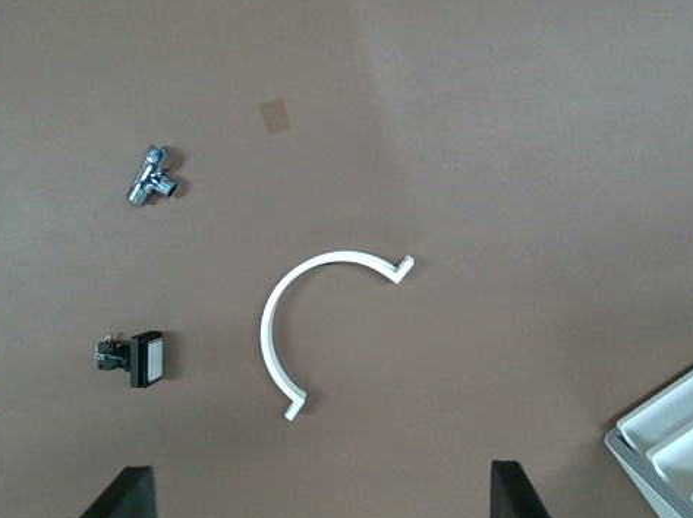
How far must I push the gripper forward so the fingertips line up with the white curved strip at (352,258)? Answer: 39.3 cm
